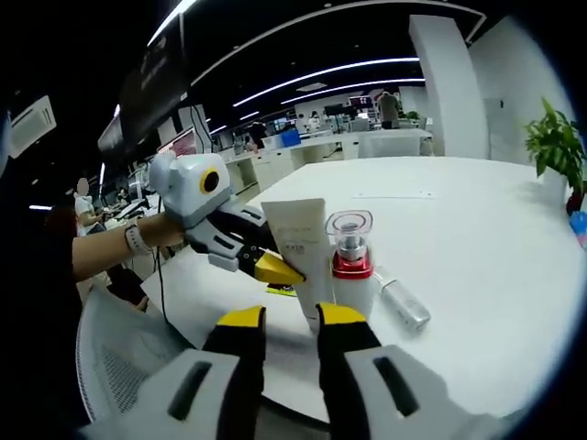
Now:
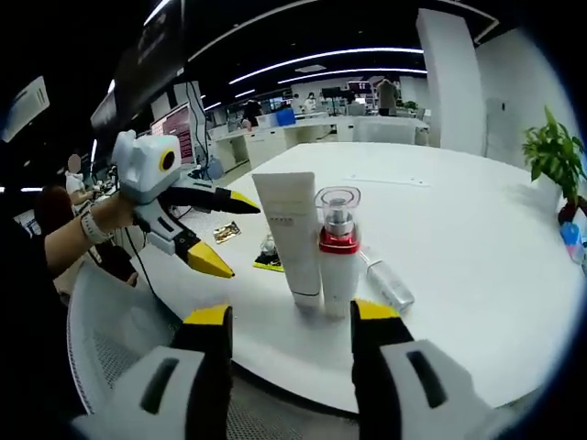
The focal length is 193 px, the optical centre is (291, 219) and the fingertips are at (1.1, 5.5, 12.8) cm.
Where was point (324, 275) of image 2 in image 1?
[338, 299]
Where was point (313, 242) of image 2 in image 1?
[326, 268]
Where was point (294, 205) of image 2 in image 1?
[305, 232]
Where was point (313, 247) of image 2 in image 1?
[326, 272]
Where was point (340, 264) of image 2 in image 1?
[354, 288]
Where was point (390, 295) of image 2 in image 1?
[406, 314]
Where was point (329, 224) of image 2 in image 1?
[341, 249]
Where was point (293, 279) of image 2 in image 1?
[306, 304]
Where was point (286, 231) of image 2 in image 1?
[298, 258]
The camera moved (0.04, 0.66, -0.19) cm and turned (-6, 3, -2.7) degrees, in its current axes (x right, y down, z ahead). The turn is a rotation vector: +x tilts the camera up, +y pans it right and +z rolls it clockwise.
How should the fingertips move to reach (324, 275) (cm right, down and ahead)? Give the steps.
Match in image 1: (338, 299)
Lens distortion: small
Corrected for the turn = (338, 299) rotated by (6, -3, 2.7) degrees = (323, 277)
Shift in y = 277 - 275 = 2 px, too small to triangulate
Estimated depth ~ 19.0 cm
Right of the camera ~ 3.4 cm
Down from the camera ~ 5.8 cm
From the fingertips = (right, down, depth) - fingertips = (3.4, 5.8, 19.0) - (1.1, 5.5, 12.8) = (2.3, 0.3, 6.2) cm
Would closing now pinch that exact spot? no
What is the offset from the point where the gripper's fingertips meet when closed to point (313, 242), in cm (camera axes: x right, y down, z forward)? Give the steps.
Match in image 1: (326, 268)
Lens distortion: small
Corrected for the turn = (326, 268) rotated by (6, -3, 2.7) degrees = (313, 248)
Shift in y = 248 - 242 = 6 px, too small to triangulate
Estimated depth ~ 18.3 cm
Right of the camera = (x - centre x) * depth / focal length = (313 - 291) * 18.3 / 193 = 2.1 cm
Down from the camera = (y - centre y) * depth / focal length = (242 - 219) * 18.3 / 193 = 2.2 cm
From the fingertips = (right, down, depth) - fingertips = (2.1, 2.2, 18.3) - (1.1, 5.5, 12.8) = (1.0, -3.3, 5.5) cm
Would closing now pinch that exact spot? no
